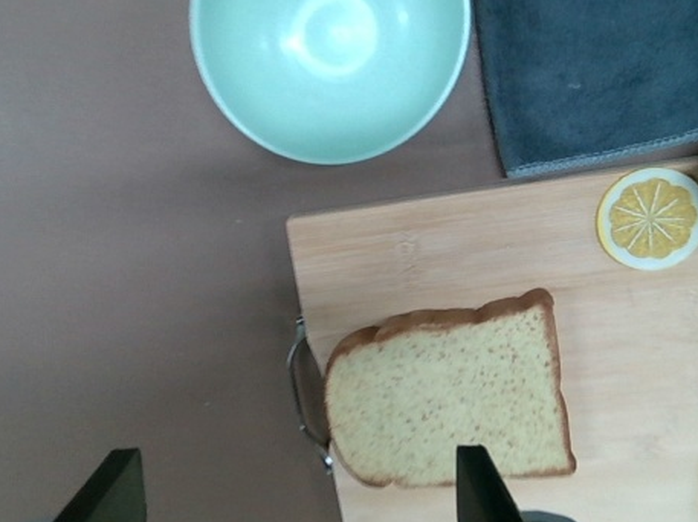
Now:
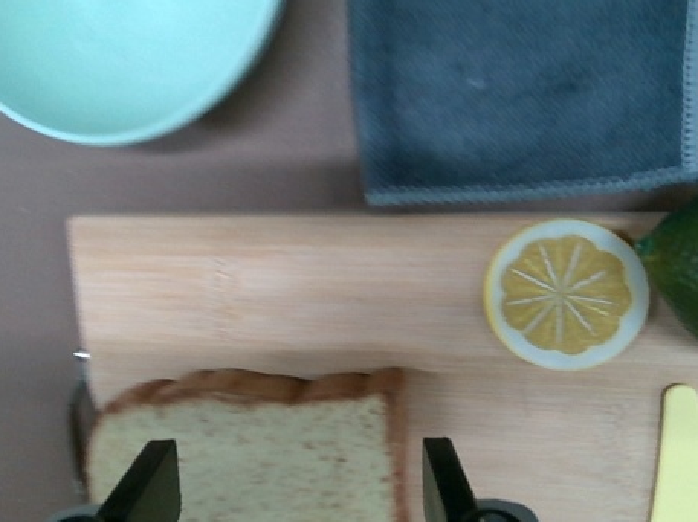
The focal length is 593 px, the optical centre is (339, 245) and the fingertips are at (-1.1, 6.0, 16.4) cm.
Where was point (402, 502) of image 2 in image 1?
[559, 379]
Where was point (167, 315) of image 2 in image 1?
[367, 279]
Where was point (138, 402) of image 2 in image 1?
[363, 342]
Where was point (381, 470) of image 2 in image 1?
[544, 358]
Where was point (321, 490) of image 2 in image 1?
[503, 380]
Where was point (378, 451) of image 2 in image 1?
[541, 344]
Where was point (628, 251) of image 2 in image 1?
[692, 183]
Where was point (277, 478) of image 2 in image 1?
[470, 378]
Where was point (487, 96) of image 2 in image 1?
[583, 93]
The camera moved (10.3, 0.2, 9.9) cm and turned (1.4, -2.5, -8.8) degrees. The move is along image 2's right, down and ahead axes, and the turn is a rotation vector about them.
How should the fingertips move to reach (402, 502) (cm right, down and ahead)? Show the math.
In image 1: (559, 379)
Lens distortion: small
Without the rotation = (559, 379) rotated by (-1.4, 2.5, 8.8) degrees = (565, 432)
Shift in x = 565 − 402 = 163 px
Pixels from centre = 565 − 339 = 226 px
Depth = (focal length × move right − pixels from centre × move ahead) ÷ shift = (593 × 10.3 − 226 × 9.9) ÷ 163 = (6107.9 − 2237.4) ÷ 163 = 3870.5 ÷ 163 = 23.7 cm
Right of the camera = (x − centre x) × depth ÷ focal length = (402 − 339) × 23.7 ÷ 593 = 2.5 cm
Down from the camera = (y − centre y) × depth ÷ focal length = (502 − 245) × 23.7 ÷ 593 = 10.3 cm
From the fingertips = (right, down, depth) − fingertips = (2.5, 10.3, 23.7) − (-1.1, 6.0, 16.4) = (3.6, 4.3, 7.3) cm
Would closing now pinch that exact spot? no
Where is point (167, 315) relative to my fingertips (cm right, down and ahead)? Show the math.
In image 1: (367, 279)
Lens distortion: small
Without the rotation = (367, 279) rotated by (-1.4, 2.5, 8.8) degrees = (386, 300)
Shift in x = 386 − 167 = 219 px
Pixels from centre = 386 − 339 = 47 px
Depth = (focal length × move right − pixels from centre × move ahead) ÷ shift = (593 × 10.3 − 47 × 9.9) ÷ 219 = (6107.9 − 465.3) ÷ 219 = 5642.6 ÷ 219 = 25.8 cm
Right of the camera = (x − centre x) × depth ÷ focal length = (167 − 339) × 25.8 ÷ 593 = -7.5 cm
Down from the camera = (y − centre y) × depth ÷ focal length = (315 − 245) × 25.8 ÷ 593 = 3.0 cm
From the fingertips = (right, down, depth) − fingertips = (-7.5, 3.0, 25.8) − (-1.1, 6.0, 16.4) = (-6.4, -3.0, 9.4) cm
Would closing now pinch that exact spot? no
